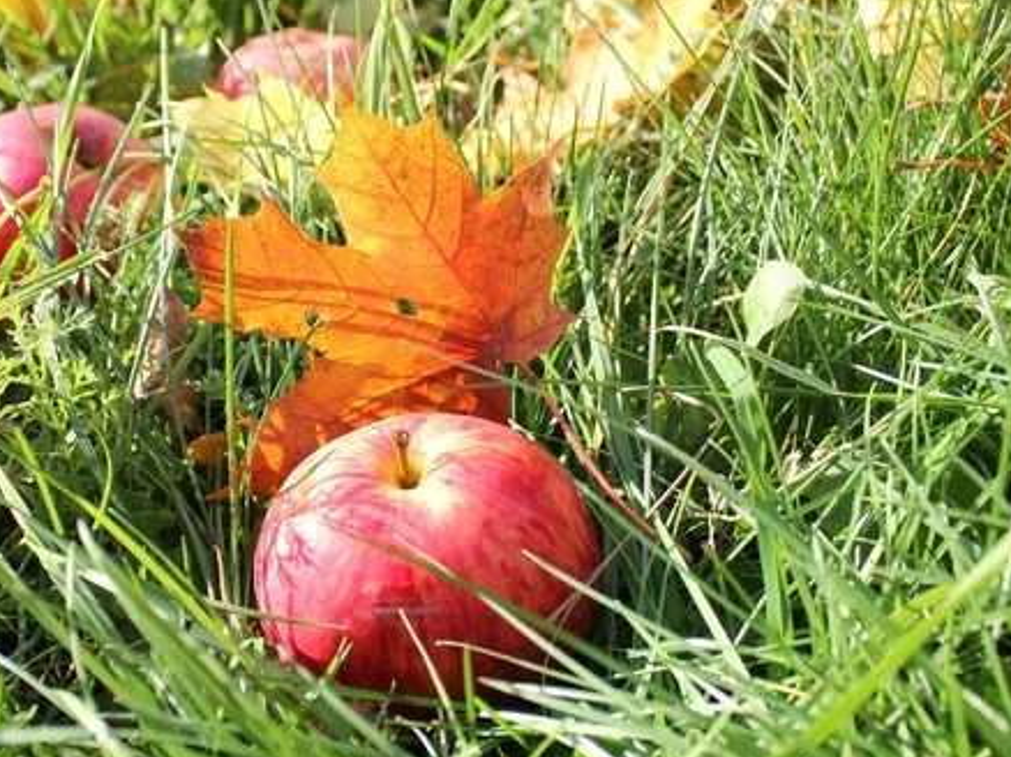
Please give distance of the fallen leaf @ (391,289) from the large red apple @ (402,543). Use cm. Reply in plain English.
The distance from the fallen leaf @ (391,289) to the large red apple @ (402,543) is 8.1 cm.

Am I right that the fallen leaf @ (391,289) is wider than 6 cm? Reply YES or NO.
YES.

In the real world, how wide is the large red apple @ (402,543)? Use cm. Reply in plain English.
To grasp the large red apple @ (402,543), the gripper must open about 8.0 cm.

